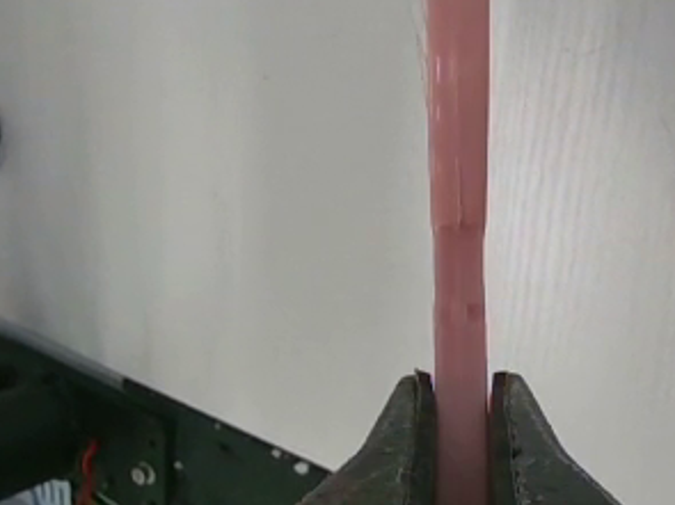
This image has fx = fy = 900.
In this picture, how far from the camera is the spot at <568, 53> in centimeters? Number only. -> 33
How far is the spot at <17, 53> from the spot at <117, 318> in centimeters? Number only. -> 17
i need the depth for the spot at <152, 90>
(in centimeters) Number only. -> 49
